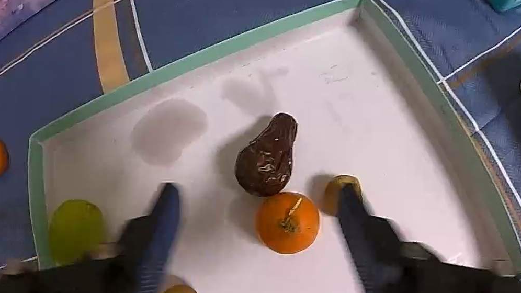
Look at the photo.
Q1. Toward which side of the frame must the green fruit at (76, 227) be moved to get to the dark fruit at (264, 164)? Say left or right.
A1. right

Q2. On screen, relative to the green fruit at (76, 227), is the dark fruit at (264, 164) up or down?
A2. up

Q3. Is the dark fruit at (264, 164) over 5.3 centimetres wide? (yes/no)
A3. No.

